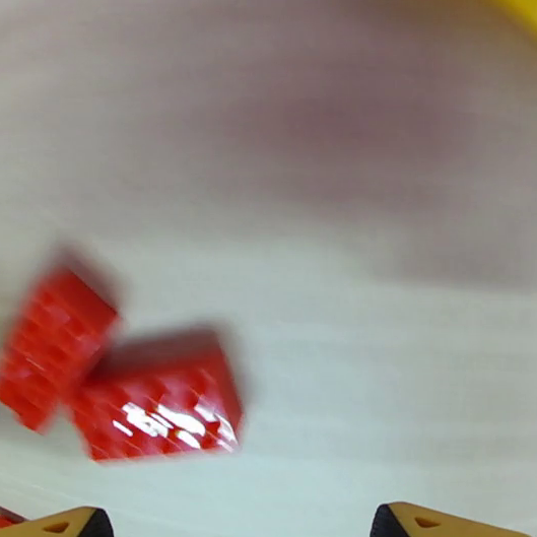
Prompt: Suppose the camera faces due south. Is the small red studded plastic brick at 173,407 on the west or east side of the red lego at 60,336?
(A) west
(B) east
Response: A

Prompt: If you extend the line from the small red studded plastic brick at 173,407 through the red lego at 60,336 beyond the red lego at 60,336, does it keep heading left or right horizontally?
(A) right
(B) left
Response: B

